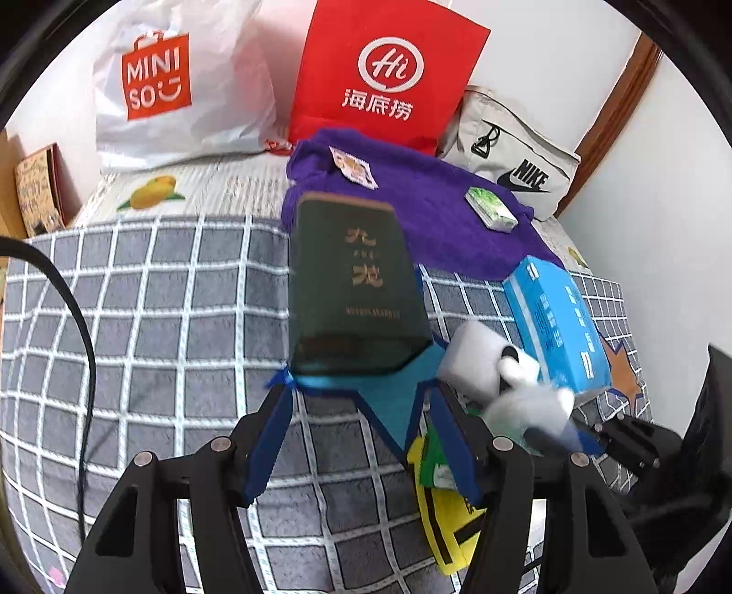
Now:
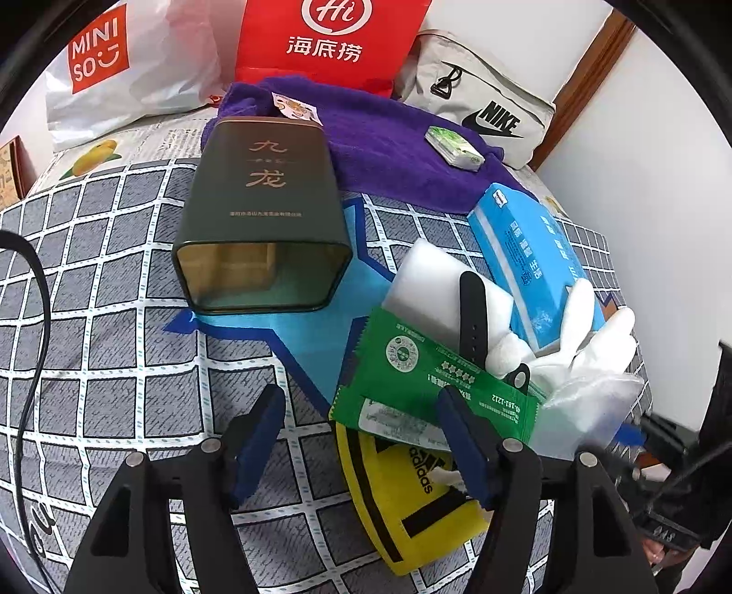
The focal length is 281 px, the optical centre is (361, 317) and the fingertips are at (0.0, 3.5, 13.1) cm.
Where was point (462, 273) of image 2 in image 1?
[502, 348]
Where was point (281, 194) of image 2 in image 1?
[379, 291]
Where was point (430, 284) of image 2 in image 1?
[477, 358]
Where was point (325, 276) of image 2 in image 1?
[404, 351]
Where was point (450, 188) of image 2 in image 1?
[491, 260]
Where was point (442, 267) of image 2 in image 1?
[487, 344]
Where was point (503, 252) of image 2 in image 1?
[532, 320]
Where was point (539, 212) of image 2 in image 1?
[563, 281]
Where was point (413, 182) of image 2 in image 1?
[462, 256]
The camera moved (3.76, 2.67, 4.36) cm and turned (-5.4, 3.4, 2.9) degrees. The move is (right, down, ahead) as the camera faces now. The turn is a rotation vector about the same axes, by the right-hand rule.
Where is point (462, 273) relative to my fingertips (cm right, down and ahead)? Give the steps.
Same point in image 1: (502, 348)
Lens distortion: too large to triangulate
Estimated depth ~ 16.9 cm
Right of the camera ~ 6.4 cm
Down from the camera ~ -2.8 cm
From the fingertips = (right, down, depth) - fingertips = (6.4, -2.8, 16.9) - (0.0, 3.5, 13.1) = (6.4, -6.3, 3.8) cm
Is that point where the fingertips would close? no
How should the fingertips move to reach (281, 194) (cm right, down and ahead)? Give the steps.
Same point in image 1: (379, 291)
Lens distortion: too large to triangulate
Estimated depth ~ 11.6 cm
Right of the camera ~ -3.7 cm
Down from the camera ~ -5.6 cm
From the fingertips = (right, down, depth) - fingertips = (-3.7, -5.6, 11.6) - (0.0, 3.5, 13.1) = (-3.7, -9.1, -1.5) cm
Is that point where the fingertips would close? no
